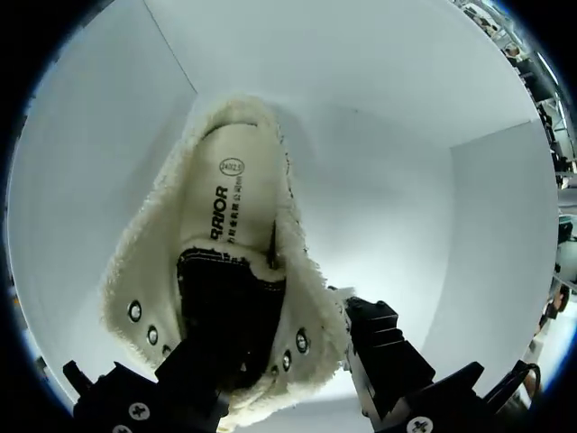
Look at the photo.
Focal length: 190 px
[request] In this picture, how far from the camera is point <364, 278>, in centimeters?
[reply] 15.1 cm
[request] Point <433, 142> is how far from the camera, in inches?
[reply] 6.4 in
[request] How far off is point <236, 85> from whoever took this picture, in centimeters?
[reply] 13.0 cm
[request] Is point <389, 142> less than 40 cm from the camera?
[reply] yes
